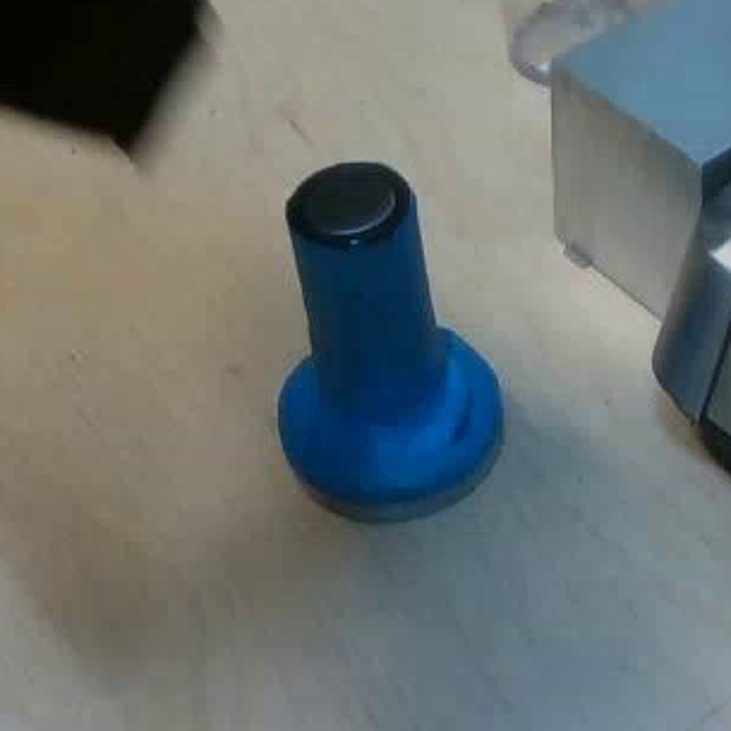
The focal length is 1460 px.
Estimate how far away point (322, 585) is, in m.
0.315
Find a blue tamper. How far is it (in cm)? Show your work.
Pixel: (391, 403)
Edges: (292, 199), (433, 509)
Apparent span = sqrt((433 - 292)**2 + (509 - 199)**2) = 341 px
True span ~ 7.3 cm
Depth = focal length * true span / apparent span = 1460 * 7.3 / 341 = 31.3 cm
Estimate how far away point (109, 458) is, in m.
0.343
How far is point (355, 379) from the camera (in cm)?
30.3
